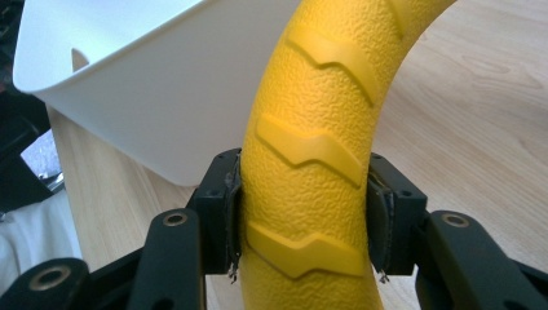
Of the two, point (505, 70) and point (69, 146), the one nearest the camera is point (505, 70).
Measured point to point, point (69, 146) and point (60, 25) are 17.9 cm apart.
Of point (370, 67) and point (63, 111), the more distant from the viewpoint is point (63, 111).
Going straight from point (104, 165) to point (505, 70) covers 40.2 cm.
